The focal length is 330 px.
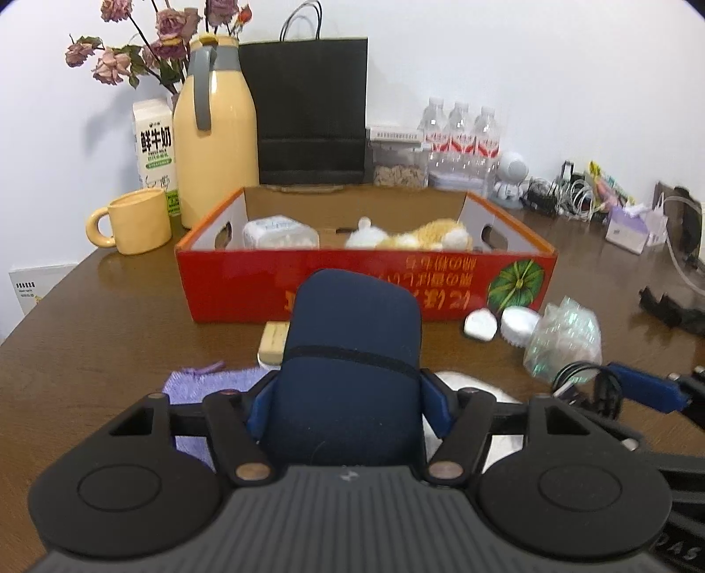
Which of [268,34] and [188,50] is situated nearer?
[188,50]

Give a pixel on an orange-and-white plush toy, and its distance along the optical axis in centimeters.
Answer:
[423,234], 28.5 centimeters

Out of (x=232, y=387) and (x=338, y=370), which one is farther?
(x=232, y=387)

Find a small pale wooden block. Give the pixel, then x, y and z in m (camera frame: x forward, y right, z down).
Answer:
[273,340], at (0.221, -0.053, 0.031)

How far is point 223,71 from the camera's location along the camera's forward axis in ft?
1.244

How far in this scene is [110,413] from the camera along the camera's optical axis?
173 millimetres

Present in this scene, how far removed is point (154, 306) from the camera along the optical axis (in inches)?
11.43

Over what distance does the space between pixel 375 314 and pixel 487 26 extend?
31.40 inches

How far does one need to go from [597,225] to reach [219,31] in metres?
0.927

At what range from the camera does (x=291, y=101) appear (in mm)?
519

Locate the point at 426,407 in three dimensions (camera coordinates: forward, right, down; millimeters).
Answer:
(125, 31, 46)

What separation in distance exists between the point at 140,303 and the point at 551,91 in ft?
3.129

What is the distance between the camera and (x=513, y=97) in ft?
2.027

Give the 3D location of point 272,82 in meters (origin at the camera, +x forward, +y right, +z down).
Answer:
(0.499, -0.142, -0.388)

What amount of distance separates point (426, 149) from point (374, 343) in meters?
0.522

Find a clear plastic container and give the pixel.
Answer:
[280, 232]

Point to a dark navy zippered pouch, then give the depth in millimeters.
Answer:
[353, 366], 128 millimeters

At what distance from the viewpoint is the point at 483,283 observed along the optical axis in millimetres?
259

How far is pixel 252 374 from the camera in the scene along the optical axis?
0.666 ft

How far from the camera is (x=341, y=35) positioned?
1.766 feet
